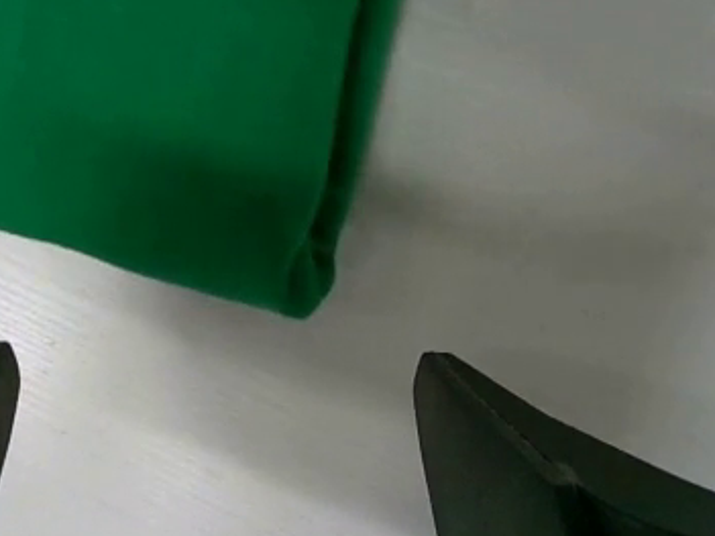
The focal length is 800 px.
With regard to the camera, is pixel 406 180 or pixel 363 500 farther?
pixel 363 500

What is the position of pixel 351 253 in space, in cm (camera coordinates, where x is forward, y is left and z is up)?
(16.4, 0.2, 0.3)

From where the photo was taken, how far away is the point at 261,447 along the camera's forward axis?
20.3 centimetres

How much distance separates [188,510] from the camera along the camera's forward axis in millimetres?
228

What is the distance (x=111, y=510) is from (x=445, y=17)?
0.599 feet

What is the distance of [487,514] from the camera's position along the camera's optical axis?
0.11 m

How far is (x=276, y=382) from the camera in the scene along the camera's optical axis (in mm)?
189

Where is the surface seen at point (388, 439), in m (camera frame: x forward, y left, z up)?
(0.188, -0.007, -0.040)

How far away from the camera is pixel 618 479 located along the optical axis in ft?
0.30

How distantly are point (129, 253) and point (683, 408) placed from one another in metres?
0.11

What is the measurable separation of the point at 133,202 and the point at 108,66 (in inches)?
0.93

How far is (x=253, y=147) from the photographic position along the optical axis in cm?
13.0

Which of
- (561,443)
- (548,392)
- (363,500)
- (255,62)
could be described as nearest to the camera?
(561,443)

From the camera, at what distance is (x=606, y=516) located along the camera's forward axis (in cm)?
7.9

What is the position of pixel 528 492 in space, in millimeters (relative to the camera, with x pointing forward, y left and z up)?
(99, -20, -27)

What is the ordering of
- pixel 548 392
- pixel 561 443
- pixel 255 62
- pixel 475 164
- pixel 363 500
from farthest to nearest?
pixel 363 500 → pixel 548 392 → pixel 475 164 → pixel 255 62 → pixel 561 443

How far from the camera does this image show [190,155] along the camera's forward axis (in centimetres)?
13.2

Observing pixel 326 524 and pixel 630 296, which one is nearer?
pixel 630 296

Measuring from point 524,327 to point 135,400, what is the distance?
106 mm

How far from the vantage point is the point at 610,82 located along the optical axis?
133 millimetres

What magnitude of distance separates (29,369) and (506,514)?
0.16m

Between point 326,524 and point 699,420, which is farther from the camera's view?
point 326,524

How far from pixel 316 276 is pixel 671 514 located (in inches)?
2.96
